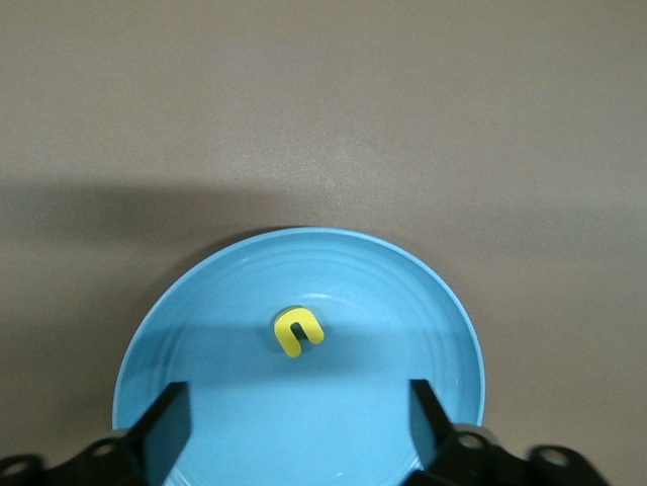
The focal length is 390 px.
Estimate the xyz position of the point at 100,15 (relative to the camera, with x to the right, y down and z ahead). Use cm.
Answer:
(-11.0, -11.1, 18.9)

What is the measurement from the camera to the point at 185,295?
193mm

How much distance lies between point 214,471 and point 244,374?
2.27 inches

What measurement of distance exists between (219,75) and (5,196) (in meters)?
0.121

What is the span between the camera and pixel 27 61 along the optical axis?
0.609 ft

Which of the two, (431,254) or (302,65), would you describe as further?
(431,254)

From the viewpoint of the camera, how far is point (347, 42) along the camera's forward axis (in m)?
0.211

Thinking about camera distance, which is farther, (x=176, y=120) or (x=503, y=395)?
(x=503, y=395)

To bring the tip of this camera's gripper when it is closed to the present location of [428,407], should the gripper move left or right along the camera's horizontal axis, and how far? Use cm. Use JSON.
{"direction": "right", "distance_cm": 4.4}

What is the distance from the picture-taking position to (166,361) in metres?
0.203

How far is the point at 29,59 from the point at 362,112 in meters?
0.165

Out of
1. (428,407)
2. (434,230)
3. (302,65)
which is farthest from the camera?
(434,230)

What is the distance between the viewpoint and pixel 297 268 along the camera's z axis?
21.1cm

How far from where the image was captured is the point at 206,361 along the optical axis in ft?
0.693

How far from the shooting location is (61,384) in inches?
8.04

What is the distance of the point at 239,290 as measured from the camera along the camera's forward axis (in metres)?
0.207

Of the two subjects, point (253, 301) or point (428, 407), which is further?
point (253, 301)

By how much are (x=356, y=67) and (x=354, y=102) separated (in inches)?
0.74

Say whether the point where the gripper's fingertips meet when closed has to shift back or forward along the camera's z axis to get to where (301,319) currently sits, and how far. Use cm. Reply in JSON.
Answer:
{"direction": "forward", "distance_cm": 4.9}

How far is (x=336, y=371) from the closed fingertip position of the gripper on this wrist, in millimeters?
66

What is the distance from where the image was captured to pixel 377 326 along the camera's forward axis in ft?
0.743

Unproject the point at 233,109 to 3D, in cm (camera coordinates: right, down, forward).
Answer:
(-4.9, -7.1, 20.4)

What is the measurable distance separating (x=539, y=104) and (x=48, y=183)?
0.906 feet

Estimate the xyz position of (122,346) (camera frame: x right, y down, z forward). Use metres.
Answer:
(-0.109, 0.055, 0.208)

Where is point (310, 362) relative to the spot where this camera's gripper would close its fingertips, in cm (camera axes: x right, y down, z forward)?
(0.2, 0.8, 5.9)

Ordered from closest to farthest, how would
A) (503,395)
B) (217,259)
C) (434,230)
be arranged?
(217,259)
(434,230)
(503,395)
